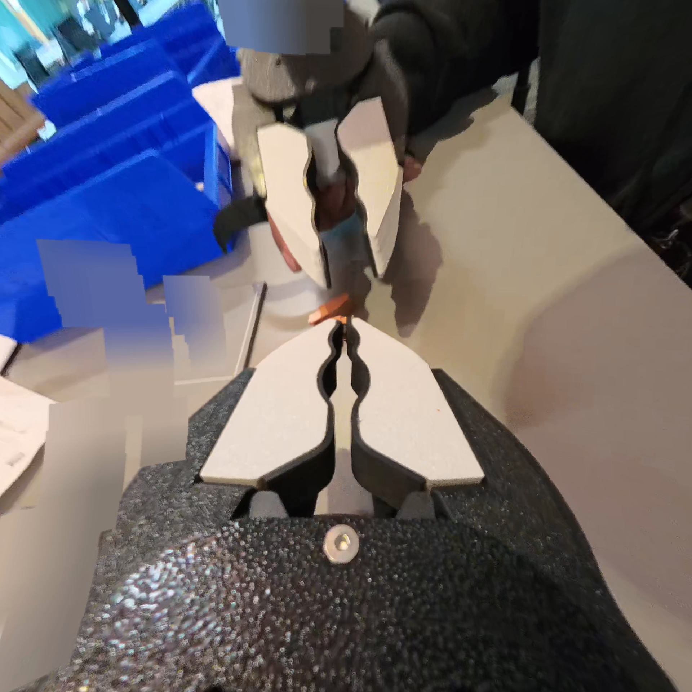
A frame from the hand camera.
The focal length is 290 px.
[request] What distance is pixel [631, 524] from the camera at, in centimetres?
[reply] Roughly 11.9 centimetres from the viewpoint.
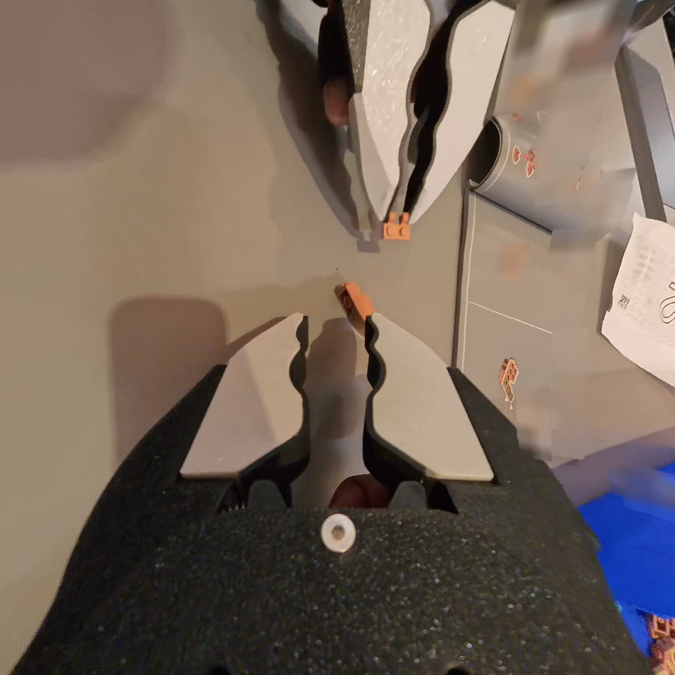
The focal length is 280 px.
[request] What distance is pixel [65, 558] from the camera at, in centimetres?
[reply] Roughly 10.8 centimetres from the viewpoint.
